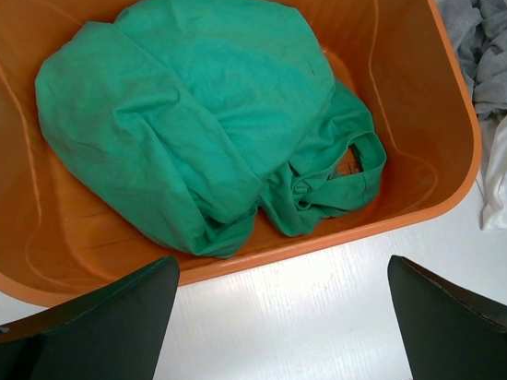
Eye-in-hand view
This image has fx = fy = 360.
Which side of the image would the orange basket seen at column 59, row 243 move toward on its way to the green cloth seen at column 201, row 112, the left or the right? Answer: right
Assuming the orange basket seen at column 59, row 243 stays put, should the green cloth seen at column 201, row 112 be carried down or up in the picture to reach it? Answer: down
